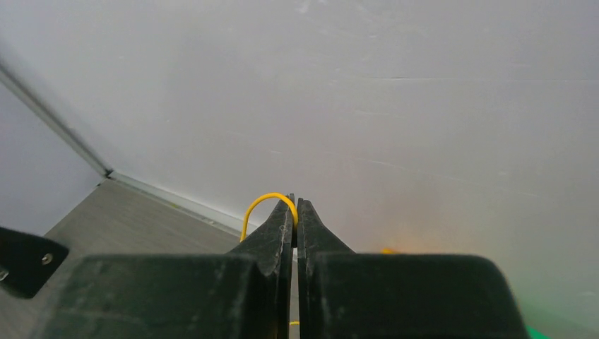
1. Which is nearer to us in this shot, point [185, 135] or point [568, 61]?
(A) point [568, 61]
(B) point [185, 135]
A
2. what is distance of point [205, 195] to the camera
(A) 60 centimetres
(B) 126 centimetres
A
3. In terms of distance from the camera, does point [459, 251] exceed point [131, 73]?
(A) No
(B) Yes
A
